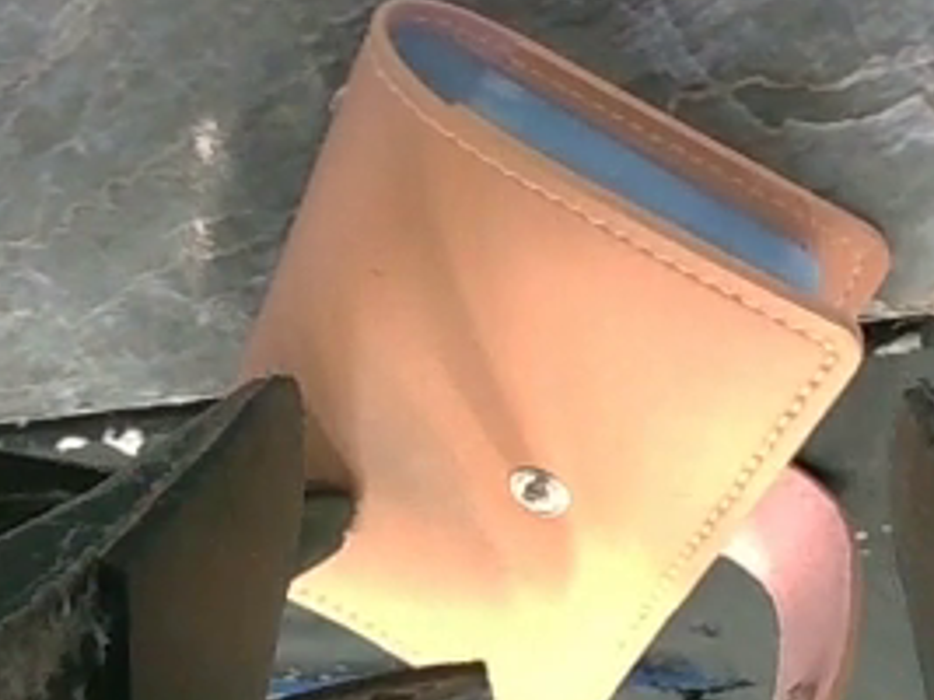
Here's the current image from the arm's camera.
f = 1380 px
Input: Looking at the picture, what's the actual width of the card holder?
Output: about 7.2 cm
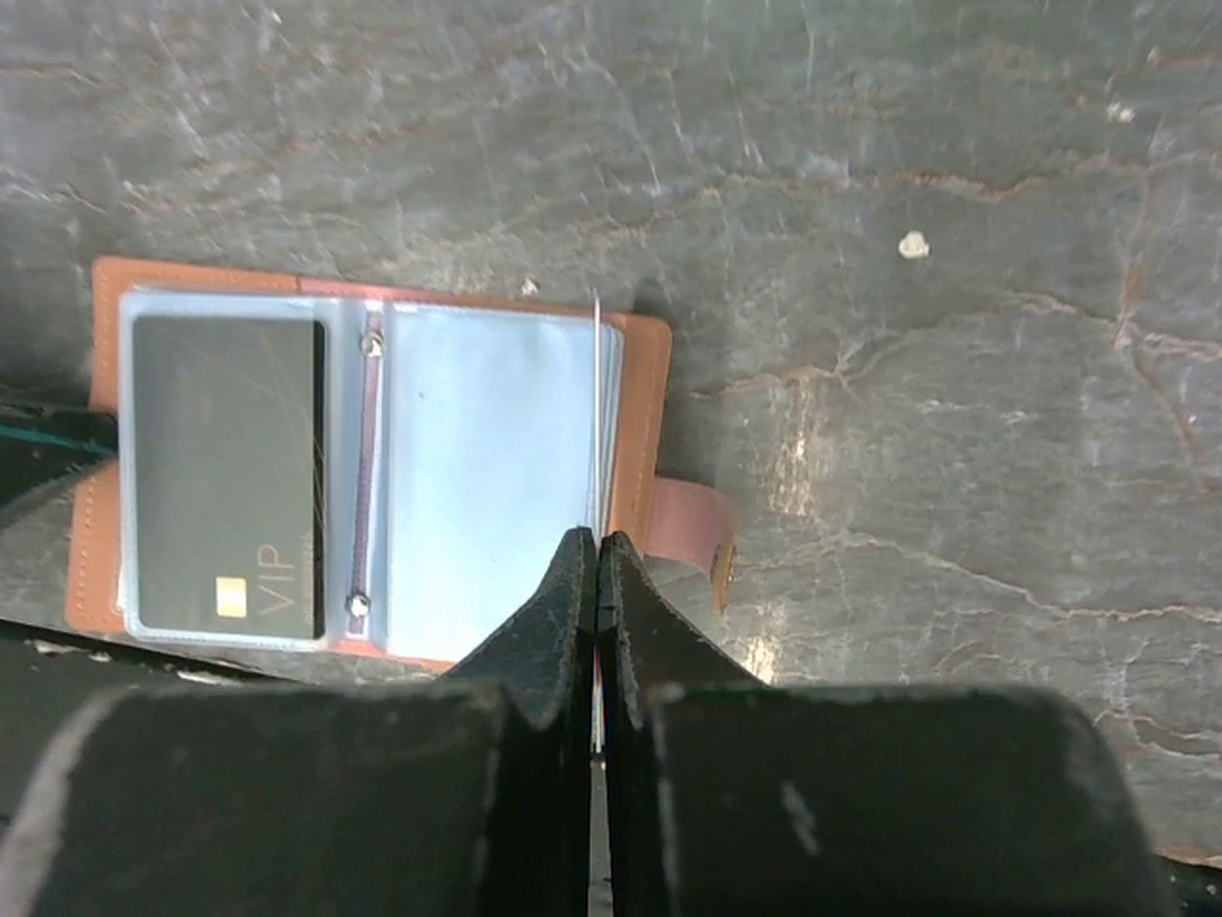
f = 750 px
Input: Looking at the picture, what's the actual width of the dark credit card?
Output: about 5.2 cm
